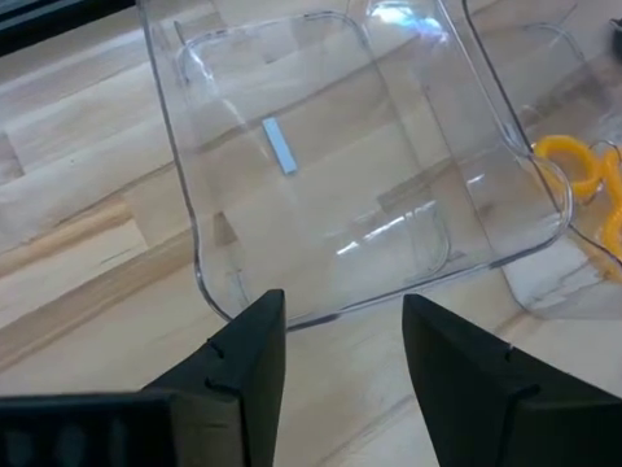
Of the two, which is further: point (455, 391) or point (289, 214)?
point (289, 214)

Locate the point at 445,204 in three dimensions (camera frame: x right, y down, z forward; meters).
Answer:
(0.095, -0.021, 0.298)

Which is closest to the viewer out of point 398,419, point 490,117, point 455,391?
point 455,391

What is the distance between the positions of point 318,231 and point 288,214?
2.3 centimetres

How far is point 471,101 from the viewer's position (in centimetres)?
32.5

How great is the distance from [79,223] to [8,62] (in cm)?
13.9

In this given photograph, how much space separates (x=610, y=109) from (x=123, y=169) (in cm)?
37.5

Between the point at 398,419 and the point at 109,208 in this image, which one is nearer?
the point at 398,419

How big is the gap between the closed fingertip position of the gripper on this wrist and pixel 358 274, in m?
0.169

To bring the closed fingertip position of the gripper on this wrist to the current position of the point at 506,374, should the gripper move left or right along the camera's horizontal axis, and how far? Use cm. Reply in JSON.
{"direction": "right", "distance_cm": 2.0}

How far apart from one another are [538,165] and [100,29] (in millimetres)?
345

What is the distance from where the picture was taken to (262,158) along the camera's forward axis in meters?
0.296

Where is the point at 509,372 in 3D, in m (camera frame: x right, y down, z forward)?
(0.031, 0.022, 0.066)

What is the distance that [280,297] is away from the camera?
0.331 ft

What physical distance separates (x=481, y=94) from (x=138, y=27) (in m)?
0.270

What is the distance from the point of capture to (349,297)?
0.894 feet

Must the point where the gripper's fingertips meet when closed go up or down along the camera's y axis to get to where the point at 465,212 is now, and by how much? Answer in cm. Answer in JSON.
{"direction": "up", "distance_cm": 3.5}

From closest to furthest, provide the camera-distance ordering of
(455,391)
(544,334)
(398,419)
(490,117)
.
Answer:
(455,391), (398,419), (544,334), (490,117)

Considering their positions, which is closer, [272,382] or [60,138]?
[272,382]

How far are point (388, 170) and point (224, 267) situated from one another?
0.437 feet

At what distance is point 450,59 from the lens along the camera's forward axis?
33.5cm

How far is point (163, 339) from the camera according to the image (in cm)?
25.6

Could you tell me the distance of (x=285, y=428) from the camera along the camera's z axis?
0.246 m

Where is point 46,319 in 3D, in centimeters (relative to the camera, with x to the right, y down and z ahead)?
(-16.1, 5.3, 25.3)

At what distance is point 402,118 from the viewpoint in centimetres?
31.5

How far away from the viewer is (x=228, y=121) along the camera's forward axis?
30.3cm

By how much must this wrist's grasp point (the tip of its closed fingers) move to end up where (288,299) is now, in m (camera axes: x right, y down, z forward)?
(-0.025, 0.022, 0.160)
